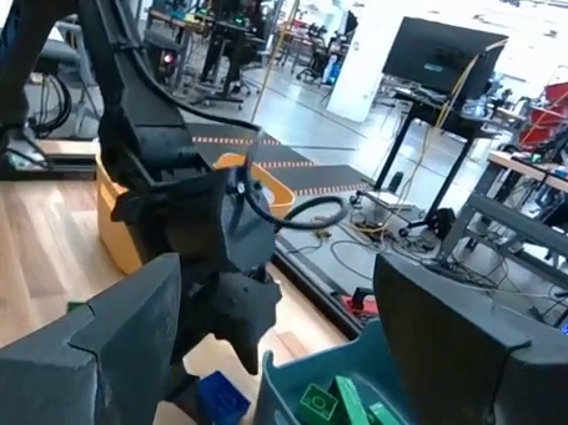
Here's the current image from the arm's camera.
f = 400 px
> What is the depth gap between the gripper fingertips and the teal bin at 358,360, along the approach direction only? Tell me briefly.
Roughly 0.278 m.
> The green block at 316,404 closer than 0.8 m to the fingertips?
Yes
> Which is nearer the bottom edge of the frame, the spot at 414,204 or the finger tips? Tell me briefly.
The finger tips are nearer the bottom of the frame than the spot at 414,204.
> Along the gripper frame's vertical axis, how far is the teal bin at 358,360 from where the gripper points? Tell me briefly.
It's 0.282 m down in the gripper's frame.
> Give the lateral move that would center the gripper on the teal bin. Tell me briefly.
0.131 m right.
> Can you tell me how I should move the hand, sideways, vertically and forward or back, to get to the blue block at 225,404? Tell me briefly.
Looks like 0.022 m left, 0.252 m down and 0.188 m forward.
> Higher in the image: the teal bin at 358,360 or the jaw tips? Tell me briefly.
In the image, the jaw tips appear higher than the teal bin at 358,360.
